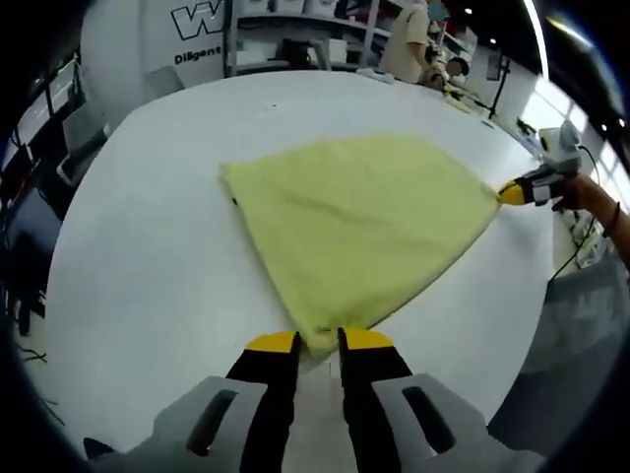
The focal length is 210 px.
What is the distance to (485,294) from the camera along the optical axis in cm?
15.9

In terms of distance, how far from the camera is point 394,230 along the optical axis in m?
0.179

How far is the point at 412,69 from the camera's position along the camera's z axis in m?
1.020

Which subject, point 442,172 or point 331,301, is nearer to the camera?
point 331,301

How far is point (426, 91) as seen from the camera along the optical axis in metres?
1.020

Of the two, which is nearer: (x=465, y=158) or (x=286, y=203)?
(x=286, y=203)

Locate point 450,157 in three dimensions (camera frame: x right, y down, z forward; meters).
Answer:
(0.236, -0.143, 0.305)

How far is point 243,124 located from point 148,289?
30.9 centimetres

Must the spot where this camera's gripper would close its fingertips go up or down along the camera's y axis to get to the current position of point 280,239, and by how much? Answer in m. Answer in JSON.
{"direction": "up", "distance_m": 0.048}

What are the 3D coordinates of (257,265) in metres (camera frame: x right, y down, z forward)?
(-0.049, 0.023, 0.158)

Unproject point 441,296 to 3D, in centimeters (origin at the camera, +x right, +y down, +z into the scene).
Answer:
(10.7, 5.2, 15.6)

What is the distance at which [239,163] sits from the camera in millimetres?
236

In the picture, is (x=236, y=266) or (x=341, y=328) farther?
(x=236, y=266)

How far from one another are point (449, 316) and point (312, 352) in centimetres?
11.8

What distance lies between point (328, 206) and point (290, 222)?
0.124 ft

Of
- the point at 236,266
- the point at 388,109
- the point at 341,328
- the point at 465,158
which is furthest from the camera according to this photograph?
the point at 388,109

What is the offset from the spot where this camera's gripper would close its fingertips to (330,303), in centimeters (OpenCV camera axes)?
(1.0, -0.6, 1.0)

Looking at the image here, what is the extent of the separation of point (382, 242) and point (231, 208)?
0.145 metres

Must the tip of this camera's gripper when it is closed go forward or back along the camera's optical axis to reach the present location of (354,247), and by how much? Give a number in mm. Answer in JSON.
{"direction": "forward", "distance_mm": 40}

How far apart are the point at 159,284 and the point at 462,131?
31.68 inches

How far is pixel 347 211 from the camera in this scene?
7.35 inches

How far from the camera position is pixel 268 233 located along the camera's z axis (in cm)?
16.6

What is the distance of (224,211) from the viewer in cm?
19.0

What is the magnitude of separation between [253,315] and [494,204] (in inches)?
13.83

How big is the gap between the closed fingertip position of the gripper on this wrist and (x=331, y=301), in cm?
1.7

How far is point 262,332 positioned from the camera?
0.421ft

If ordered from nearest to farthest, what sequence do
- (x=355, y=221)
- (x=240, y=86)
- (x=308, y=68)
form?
(x=355, y=221) → (x=240, y=86) → (x=308, y=68)
